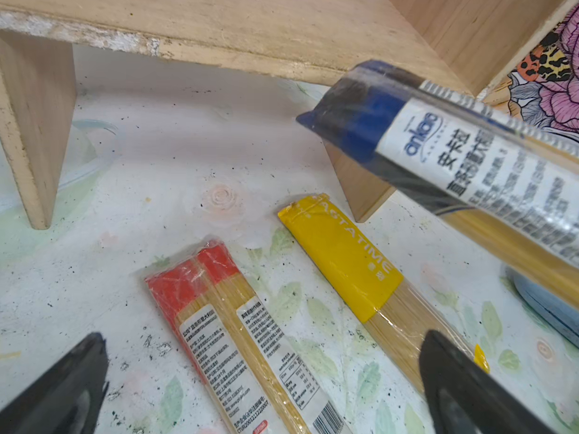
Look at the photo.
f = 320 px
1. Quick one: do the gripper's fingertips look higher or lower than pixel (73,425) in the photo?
Higher.
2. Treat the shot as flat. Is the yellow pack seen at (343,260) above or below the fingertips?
Above.
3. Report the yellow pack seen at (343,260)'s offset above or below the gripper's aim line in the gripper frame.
17.0 centimetres down.
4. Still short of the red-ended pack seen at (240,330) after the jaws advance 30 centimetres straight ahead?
No.
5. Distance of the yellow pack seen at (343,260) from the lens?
~37.7 centimetres.
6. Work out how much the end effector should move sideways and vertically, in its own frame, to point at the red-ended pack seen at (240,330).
2.0 centimetres left / 16.3 centimetres down.
